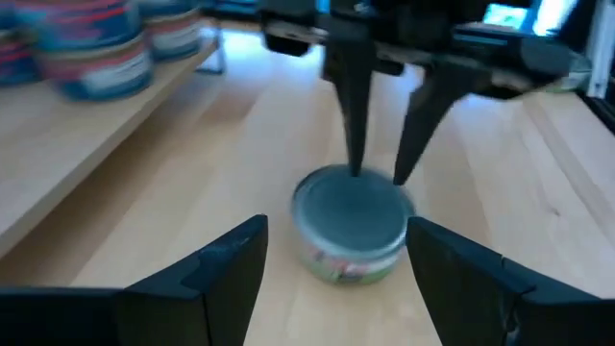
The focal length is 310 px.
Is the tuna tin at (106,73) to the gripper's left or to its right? Left, as far as I can tell.
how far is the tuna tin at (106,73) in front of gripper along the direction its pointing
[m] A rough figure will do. 0.15 meters.
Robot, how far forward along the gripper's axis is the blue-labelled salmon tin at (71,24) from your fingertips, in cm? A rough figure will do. 13 centimeters forward.
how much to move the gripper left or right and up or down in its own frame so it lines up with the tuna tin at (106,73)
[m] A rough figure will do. You'd move 0.16 meters to the left and 0.05 meters up.
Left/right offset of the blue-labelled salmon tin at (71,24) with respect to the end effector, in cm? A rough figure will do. Roughly 17 centimeters to the left.
